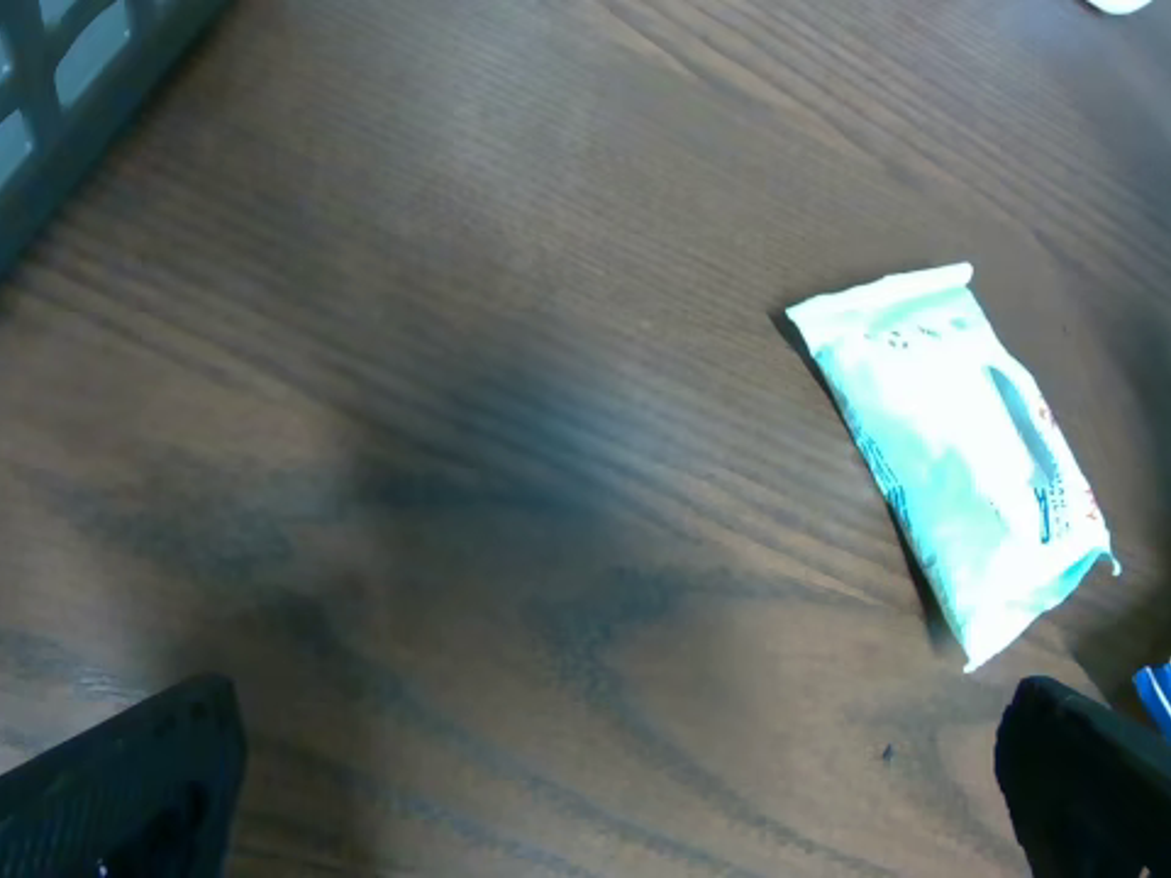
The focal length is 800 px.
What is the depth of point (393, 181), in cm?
22.6
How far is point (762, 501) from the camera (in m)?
0.239
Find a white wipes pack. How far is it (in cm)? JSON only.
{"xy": [959, 440], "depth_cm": 24.4}
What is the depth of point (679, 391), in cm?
24.1
